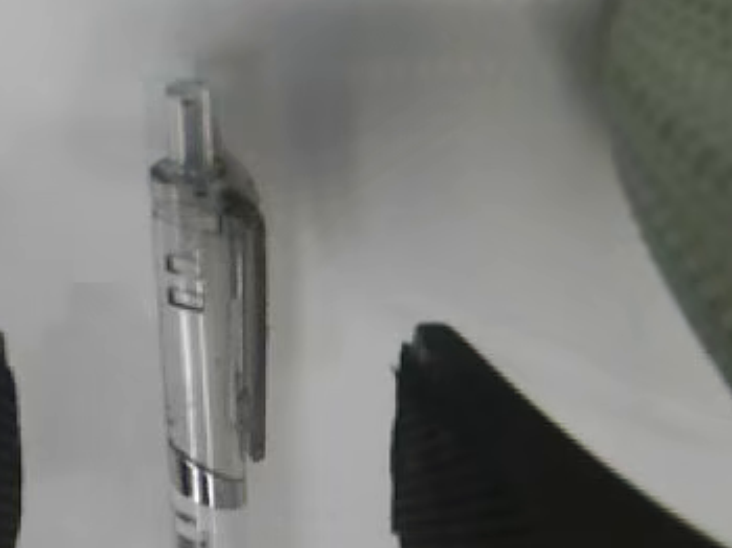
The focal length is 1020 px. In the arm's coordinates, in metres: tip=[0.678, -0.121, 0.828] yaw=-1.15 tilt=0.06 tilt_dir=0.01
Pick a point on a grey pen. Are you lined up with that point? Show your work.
Grey pen: at (206, 208)
Going straight down, the gripper lands at: (197, 275)
Offset right in the image ≈ 0.001 m
Offset up in the image ≈ 0.009 m
Image right, in the arm's axes = (cos(yaw), sin(yaw)) = (cos(-1.15), sin(-1.15)) = (0.408, -0.913)
Image up, in the arm's axes = (-sin(yaw), cos(yaw)) = (0.913, 0.408)
Move = offset right * image right + offset up * image up = 0.001 * (0.408, -0.913) + 0.009 * (0.913, 0.408) = (0.009, 0.003) m
New position = tip + move = (0.678, -0.121) + (0.009, 0.003) = (0.687, -0.118) m
Length of the move = sqrt(0.009^2 + 0.003^2) = 0.009 m
Lined up (within 0.02 m)? 0.009 < 0.02, so yes
